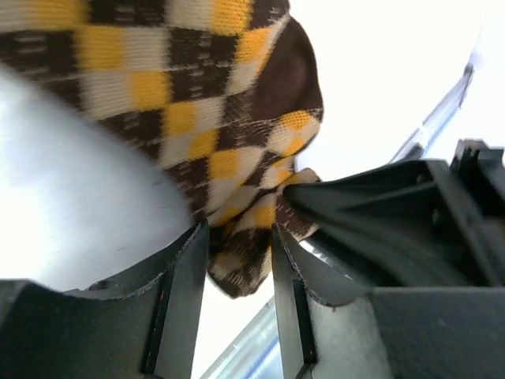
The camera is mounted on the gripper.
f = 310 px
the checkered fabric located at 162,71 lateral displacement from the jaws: 2.2 cm to the left
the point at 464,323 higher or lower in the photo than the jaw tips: lower
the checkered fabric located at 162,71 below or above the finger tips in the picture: above
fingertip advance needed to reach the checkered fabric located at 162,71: 0.9 cm
